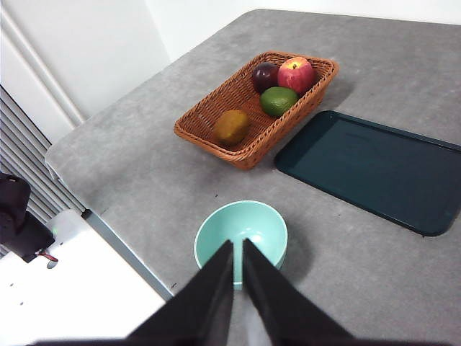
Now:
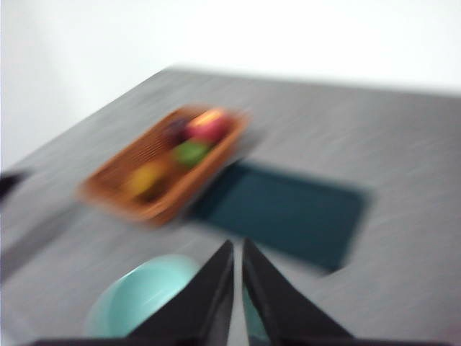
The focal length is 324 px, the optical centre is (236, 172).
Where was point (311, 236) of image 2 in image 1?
[410, 195]
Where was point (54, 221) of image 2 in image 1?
[153, 155]
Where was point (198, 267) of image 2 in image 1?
[283, 211]
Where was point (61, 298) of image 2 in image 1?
[159, 223]
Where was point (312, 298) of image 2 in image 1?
[404, 258]
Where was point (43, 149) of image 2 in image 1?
[143, 88]
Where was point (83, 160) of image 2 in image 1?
[177, 99]
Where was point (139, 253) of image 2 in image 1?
[227, 191]
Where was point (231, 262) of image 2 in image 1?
on the gripper
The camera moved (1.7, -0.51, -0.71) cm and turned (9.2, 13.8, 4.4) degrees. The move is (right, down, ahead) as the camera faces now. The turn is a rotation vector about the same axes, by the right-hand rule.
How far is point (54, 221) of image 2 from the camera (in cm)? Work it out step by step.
Same point in image 1: (153, 155)
Lens distortion: small
With the camera's turn undone = (153, 155) rotated by (-9.2, -13.8, -4.4) degrees = (62, 219)
Shift in x = 62 − 54 = 8 px, too small to triangulate
Depth ≈ 60.4 cm
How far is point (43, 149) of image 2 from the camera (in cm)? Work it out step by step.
Same point in image 1: (143, 88)
Lens distortion: small
With the camera's turn undone = (143, 88) rotated by (-9.2, -13.8, -4.4) degrees = (50, 147)
Shift in x = 50 − 43 = 7 px, too small to triangulate
Depth ≈ 81.8 cm
